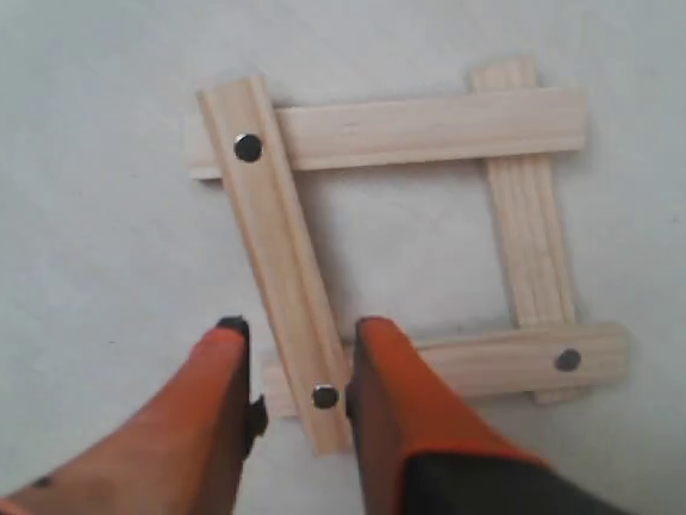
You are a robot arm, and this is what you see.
<question>Does pointing the jaws straight at the plain wooden stick at pixel (540, 121) require an upward or a downward shift in the gripper camera image?</question>
<answer>Up, as the camera sees it.</answer>
<question>Does the plain wooden stick at pixel (540, 121) lie left or right of the jaws?</question>
<answer>Confirmed: right.</answer>
<question>Approach-axis distance from fingertips to the plain wooden stick at pixel (540, 121), please. In millimeters, please. Roughly is fine.</question>
<answer>Looks like 57 mm.</answer>
